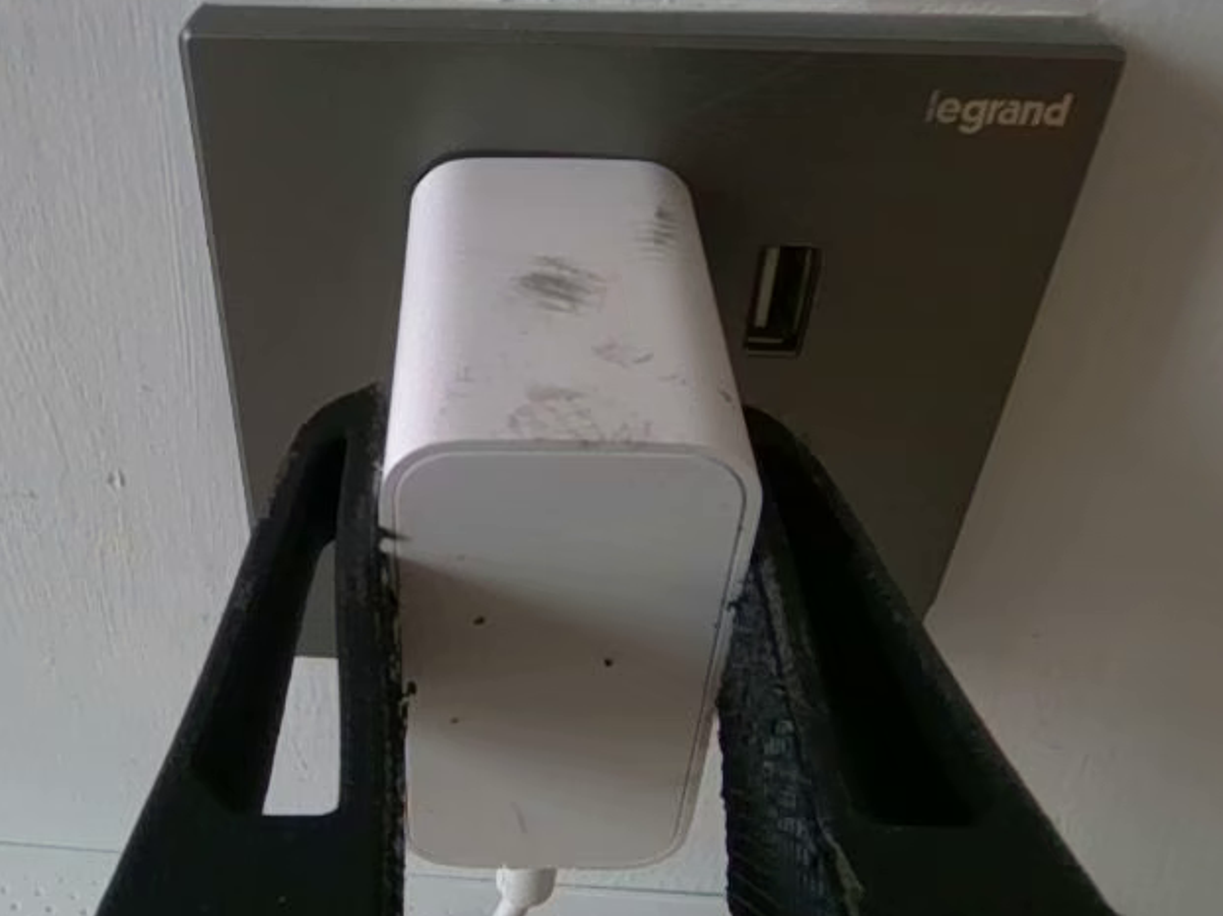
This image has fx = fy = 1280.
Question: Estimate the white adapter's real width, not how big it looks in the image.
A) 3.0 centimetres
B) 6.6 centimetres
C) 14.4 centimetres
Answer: A)

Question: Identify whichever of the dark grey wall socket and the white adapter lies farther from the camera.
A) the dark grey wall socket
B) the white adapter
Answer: A)

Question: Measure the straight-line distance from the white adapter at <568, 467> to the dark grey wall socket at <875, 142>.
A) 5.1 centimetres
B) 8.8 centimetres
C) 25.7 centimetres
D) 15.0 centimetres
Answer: A)

